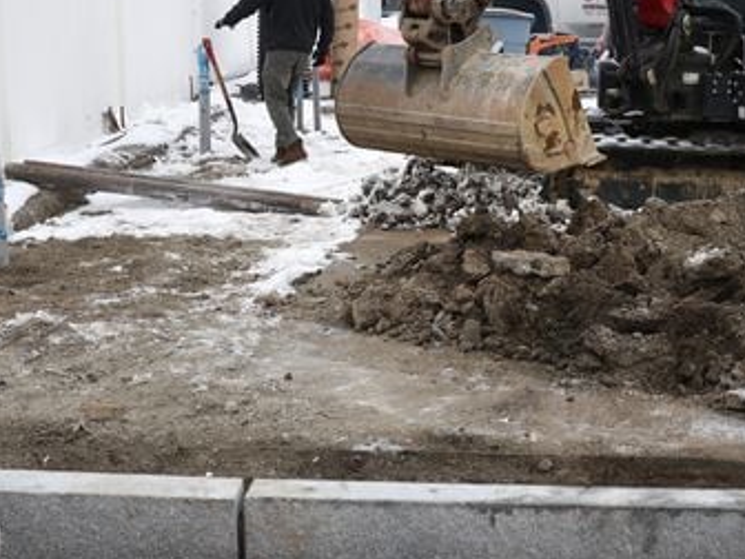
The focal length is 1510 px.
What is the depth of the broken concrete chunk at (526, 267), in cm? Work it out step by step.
Edges: (490, 259), (570, 267)
Physical size ≈ 40.5 cm
Apparent size = √((570 - 490)² + (267 - 259)²) = 80 px
Depth = focal length · physical size / apparent size = 1510 · 40.5 / 80 = 764.4 cm
